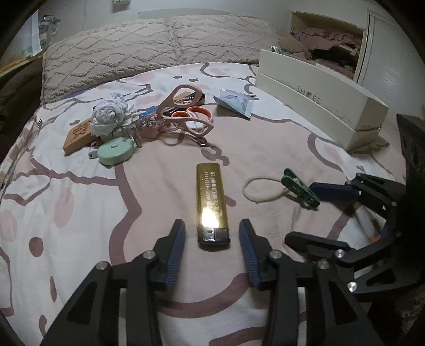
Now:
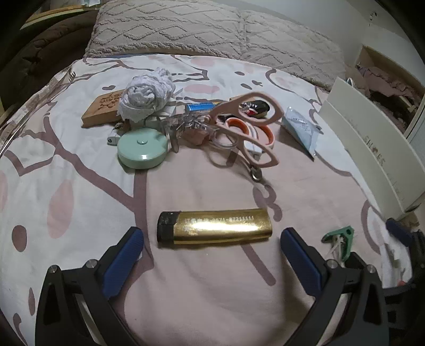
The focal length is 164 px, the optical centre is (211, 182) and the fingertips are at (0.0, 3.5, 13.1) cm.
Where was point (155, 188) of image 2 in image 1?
[131, 170]
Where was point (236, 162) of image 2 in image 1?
[184, 138]
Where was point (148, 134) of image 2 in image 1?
[117, 140]
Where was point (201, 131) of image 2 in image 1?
[154, 126]
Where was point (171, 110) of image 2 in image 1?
[129, 121]
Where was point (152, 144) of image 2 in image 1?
[122, 144]
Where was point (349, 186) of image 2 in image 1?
[290, 128]
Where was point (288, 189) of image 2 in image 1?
[230, 144]
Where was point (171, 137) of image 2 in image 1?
[134, 138]
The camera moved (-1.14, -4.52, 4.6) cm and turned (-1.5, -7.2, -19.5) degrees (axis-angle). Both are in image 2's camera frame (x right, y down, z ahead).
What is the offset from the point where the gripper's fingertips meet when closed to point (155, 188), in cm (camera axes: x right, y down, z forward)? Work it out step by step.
Same point in image 1: (131, 170)
Lens distortion: too large to triangulate
Depth by eye ≈ 12.3 cm
Right of the camera ≈ -4.4 cm
Down from the camera ≈ 0.5 cm
From the fingertips = (right, down, depth) - fingertips = (-4.4, 0.5, 12.3) - (0.0, 3.5, 13.1) = (-4.4, -3.0, -0.8) cm
Would closing now pinch that exact spot? no
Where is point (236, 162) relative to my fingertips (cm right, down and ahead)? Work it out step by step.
Same point in image 1: (184, 138)
Lens distortion: small
Corrected for the turn = (184, 138) rotated by (1.5, 7.2, 19.5) degrees = (221, 131)
Shift in y = 131 - 162 = -31 px
Pixels from centre = 131 - 182 = -51 px
Depth = (focal length · move down - pixels from centre · move ahead) / shift = (164 · (-4.52) - (-51) · 4.6) / (-31) = (-741.28 - (-234.6)) / (-31) = -506.68 / (-31) = 16.3 cm
Right of the camera = (x - centre x) · depth / focal length = (236 - 211) · 16.3 / 164 = 2.5 cm
Down from the camera = (y - centre y) · depth / focal length = (162 - 182) · 16.3 / 164 = -2.0 cm
From the fingertips = (right, down, depth) - fingertips = (2.5, -2.0, 16.3) - (0.0, 3.5, 13.1) = (2.5, -5.5, 3.2) cm
Would closing now pinch that exact spot? no
